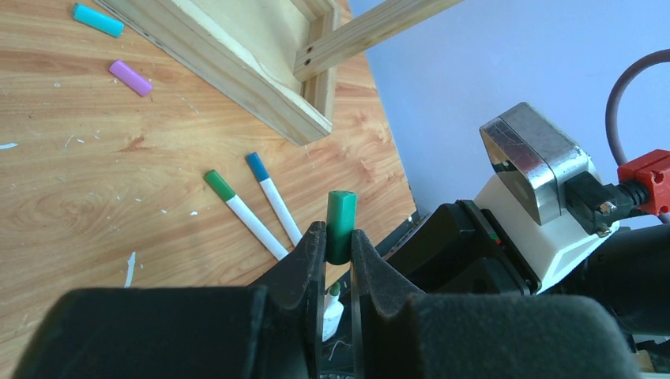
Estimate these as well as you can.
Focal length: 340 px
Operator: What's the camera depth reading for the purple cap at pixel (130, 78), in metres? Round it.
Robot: 0.27 m
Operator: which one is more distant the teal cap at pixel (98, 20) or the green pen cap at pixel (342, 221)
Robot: The teal cap
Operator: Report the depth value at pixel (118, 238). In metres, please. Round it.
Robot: 0.24 m
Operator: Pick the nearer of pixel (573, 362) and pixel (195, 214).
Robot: Pixel (573, 362)
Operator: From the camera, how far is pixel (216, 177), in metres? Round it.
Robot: 0.31 m
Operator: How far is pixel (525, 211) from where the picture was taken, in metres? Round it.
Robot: 0.16 m
